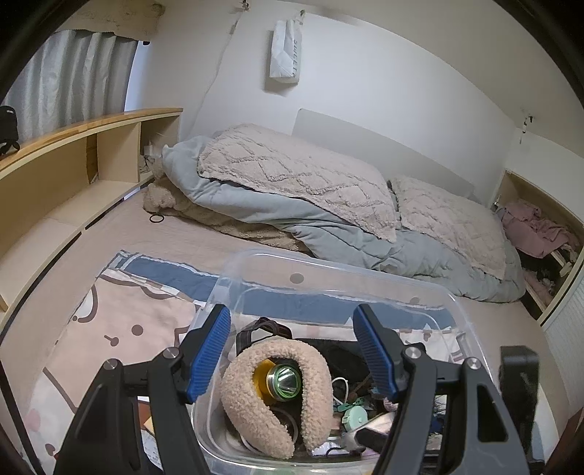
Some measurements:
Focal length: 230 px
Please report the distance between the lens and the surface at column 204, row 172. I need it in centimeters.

60.5 centimeters.

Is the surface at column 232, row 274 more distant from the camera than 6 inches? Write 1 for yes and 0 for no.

1

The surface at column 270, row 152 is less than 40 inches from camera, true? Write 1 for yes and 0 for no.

1

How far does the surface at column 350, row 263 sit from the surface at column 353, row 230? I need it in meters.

0.103 meters.

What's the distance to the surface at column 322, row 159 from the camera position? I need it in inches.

29.1 inches.

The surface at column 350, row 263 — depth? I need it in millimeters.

663 millimeters.

